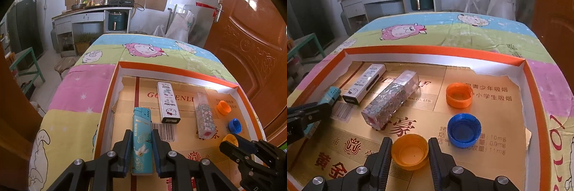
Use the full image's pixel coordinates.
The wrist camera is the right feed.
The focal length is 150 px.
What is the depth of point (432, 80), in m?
0.191
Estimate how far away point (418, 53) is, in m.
0.208
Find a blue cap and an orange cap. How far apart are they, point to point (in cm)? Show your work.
Blue cap: at (464, 129), depth ~ 12.6 cm
Orange cap: at (410, 151), depth ~ 11.7 cm
Offset in the image plane ~ 5.1 cm
Depth offset = 12.6 - 11.7 = 0.9 cm
Total distance = sqrt(offset in the image plane**2 + depth offset**2) = sqrt(5.1**2 + 0.9**2) = 5.2 cm
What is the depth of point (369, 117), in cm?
14.1
